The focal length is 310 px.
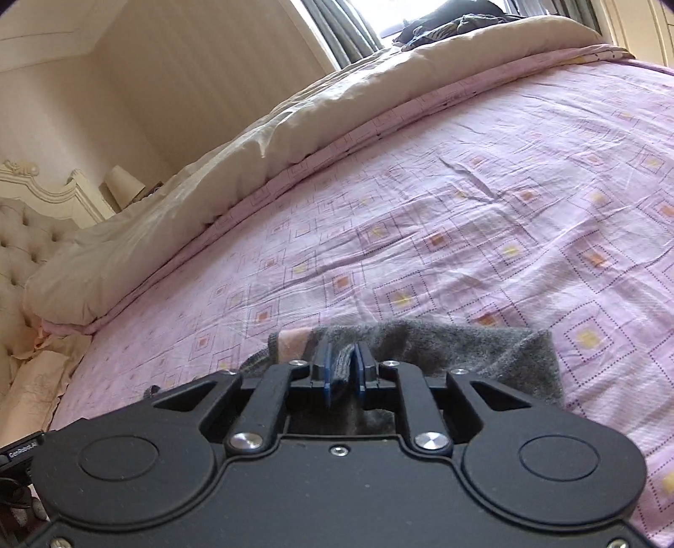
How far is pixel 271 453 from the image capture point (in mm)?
53

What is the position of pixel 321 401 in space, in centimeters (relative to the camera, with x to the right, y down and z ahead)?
(-0.6, 3.9, 9.3)

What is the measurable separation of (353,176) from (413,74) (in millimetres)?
237

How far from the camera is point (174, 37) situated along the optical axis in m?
1.434

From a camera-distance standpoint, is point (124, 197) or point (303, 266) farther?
point (124, 197)

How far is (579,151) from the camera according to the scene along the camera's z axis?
0.204m

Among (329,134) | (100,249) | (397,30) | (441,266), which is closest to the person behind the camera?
(441,266)

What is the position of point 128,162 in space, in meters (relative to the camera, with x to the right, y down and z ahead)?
(-1.456, -0.775, 1.696)

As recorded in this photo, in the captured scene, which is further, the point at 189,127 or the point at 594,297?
the point at 189,127

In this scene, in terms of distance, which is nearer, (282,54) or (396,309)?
(396,309)

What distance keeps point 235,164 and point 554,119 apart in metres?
0.494

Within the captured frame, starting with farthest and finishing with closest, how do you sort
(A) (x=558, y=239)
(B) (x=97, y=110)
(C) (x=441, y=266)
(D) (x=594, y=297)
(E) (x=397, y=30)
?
(E) (x=397, y=30) > (B) (x=97, y=110) > (C) (x=441, y=266) > (A) (x=558, y=239) > (D) (x=594, y=297)

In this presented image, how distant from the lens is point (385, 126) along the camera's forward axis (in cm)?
46.5

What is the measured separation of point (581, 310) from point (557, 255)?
1.71 inches

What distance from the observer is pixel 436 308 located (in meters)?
0.185

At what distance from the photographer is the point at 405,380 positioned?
0.281 ft

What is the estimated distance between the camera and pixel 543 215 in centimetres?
18.5

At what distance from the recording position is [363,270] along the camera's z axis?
0.816 feet

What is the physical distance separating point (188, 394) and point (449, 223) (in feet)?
0.708

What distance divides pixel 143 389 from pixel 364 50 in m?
2.252

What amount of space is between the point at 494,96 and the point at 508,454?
20.03 inches

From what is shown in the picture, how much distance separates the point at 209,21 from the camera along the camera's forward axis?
137.1cm

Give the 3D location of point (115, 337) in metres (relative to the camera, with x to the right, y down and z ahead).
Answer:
(-0.450, 0.123, 0.502)
